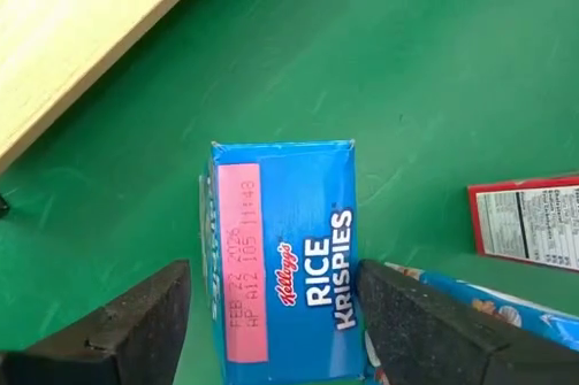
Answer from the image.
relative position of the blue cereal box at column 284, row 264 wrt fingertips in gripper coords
Right: 0.2 cm, up: 0.5 cm and back: 0.4 cm
